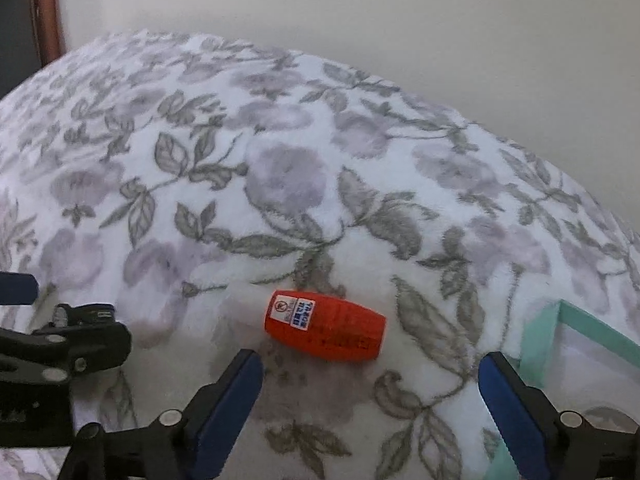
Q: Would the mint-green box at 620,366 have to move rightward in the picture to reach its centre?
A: no
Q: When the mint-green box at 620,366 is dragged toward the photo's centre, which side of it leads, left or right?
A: left
